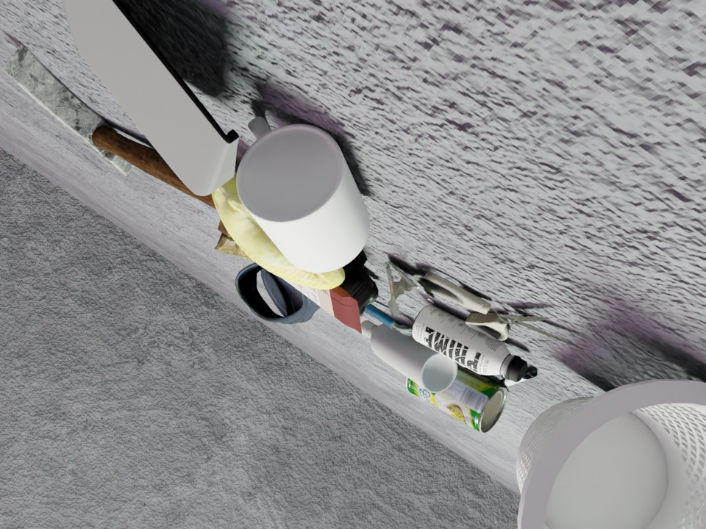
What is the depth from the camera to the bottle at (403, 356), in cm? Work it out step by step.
Edges: (361, 327), (455, 379)
Physical size parallel to the image plane ~ 14.2 cm
Apparent size = sqrt((455 - 361)**2 + (379 - 327)**2) = 107 px
Focal length ~ 670 px
Depth = focal length * physical size / apparent size = 670 * 14.2 / 107 = 88.9 cm
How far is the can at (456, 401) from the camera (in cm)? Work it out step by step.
Edges: (406, 379), (496, 423)
Physical size parallel to the image plane ~ 13.2 cm
Apparent size = sqrt((496 - 406)**2 + (423 - 379)**2) = 100 px
Depth = focal length * physical size / apparent size = 670 * 13.2 / 100 = 88.4 cm
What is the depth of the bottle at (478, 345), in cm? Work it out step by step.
Edges: (416, 316), (530, 377)
Physical size parallel to the image plane ~ 12.9 cm
Apparent size = sqrt((530 - 416)**2 + (377 - 316)**2) = 129 px
Depth = focal length * physical size / apparent size = 670 * 12.9 / 129 = 67.0 cm
